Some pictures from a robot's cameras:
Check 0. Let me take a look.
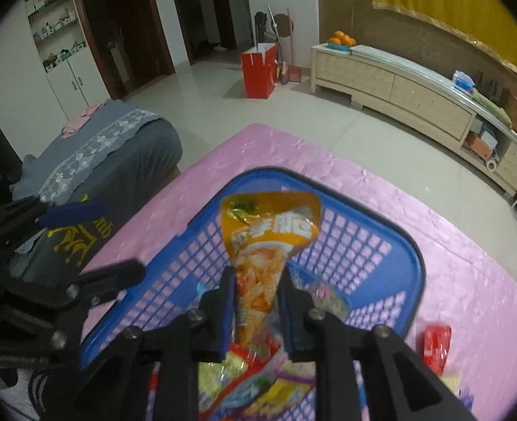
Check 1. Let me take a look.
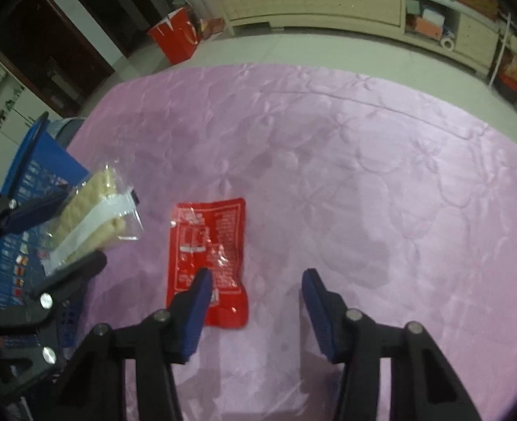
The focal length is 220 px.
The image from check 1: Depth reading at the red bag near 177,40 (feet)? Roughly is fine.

In camera coordinates, the red bag near 177,40 has a depth of 4 feet.

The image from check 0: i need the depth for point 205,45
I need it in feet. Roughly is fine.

The distance between the camera and point 205,45 comes out to 10 feet.

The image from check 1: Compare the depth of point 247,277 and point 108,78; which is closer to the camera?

Of point 247,277 and point 108,78, the camera is closer to point 247,277.

